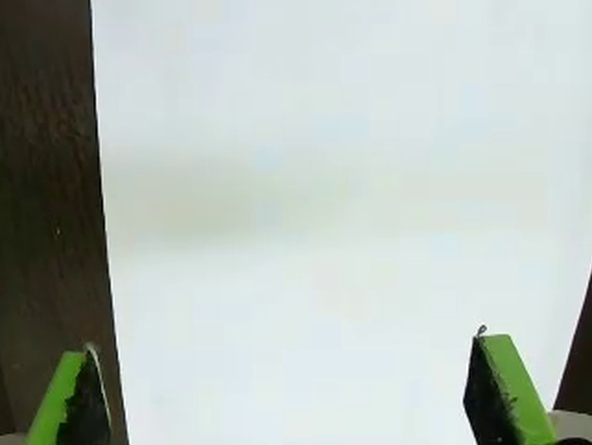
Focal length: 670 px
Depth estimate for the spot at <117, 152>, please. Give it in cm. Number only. 18.9
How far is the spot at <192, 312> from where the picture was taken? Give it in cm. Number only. 22.1
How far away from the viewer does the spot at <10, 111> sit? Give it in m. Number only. 0.173
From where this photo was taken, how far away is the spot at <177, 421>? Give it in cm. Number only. 23.9
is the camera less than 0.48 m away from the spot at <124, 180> yes
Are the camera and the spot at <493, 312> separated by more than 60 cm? no
